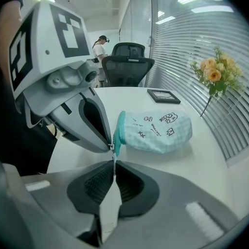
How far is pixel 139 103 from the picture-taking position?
1.075ft

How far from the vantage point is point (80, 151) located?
164 millimetres

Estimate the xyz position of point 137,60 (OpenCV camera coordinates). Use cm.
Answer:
(14.4, -60.5, 57.5)

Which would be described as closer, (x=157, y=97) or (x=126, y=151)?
(x=126, y=151)

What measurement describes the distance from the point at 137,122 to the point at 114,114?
0.375 ft

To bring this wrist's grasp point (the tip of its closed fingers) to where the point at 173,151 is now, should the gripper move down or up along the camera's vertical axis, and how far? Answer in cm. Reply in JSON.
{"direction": "down", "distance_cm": 2.3}

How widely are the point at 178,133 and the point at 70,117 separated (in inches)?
8.38

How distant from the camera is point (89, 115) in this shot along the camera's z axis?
13.0 centimetres

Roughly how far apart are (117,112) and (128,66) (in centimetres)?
65.5

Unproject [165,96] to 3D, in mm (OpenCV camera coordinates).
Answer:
(234, -160, 387)

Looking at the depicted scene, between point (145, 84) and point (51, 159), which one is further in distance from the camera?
point (145, 84)

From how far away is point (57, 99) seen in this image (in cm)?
7.0

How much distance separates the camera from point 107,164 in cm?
7.7

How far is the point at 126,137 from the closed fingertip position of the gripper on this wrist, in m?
0.054

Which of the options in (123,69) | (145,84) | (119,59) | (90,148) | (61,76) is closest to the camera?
(61,76)

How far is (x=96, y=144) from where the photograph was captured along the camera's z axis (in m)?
0.111

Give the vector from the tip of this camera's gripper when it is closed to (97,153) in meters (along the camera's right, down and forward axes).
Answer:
(-0.046, 0.022, 0.061)

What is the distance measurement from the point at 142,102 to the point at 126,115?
6.45 inches

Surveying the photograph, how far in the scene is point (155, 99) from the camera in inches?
13.55

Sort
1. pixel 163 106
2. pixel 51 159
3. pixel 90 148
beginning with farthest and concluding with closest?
pixel 163 106
pixel 51 159
pixel 90 148

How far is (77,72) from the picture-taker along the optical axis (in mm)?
82

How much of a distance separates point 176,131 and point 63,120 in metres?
0.218

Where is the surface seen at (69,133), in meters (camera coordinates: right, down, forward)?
(-0.080, 0.014, 0.090)

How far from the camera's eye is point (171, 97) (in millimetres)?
386

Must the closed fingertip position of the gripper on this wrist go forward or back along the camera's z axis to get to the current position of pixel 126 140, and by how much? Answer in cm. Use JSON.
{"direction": "forward", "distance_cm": 3.9}

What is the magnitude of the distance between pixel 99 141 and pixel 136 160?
0.337ft

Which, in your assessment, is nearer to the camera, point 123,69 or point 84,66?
point 84,66
